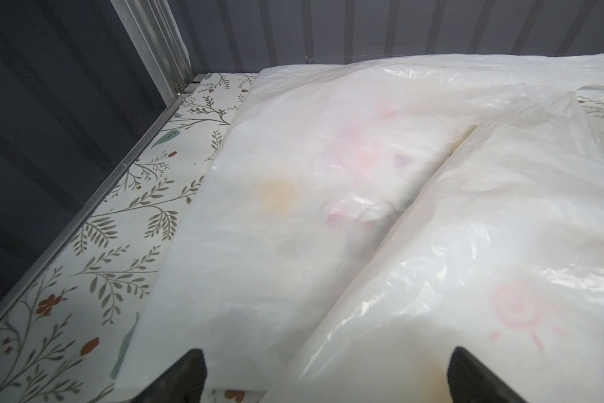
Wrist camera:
### Check: the plastic bag at <525, 264> lies to the left of the end effector?
No

### Ignoring left-right and up-down, how far ahead of the fingers along the approach axis is the plastic bag at <525, 264>?
Approximately 4.6 cm

### In the eye-in-hand camera, how far vertically is the plastic bag at <525, 264> from the gripper's approach line?
0.9 cm up

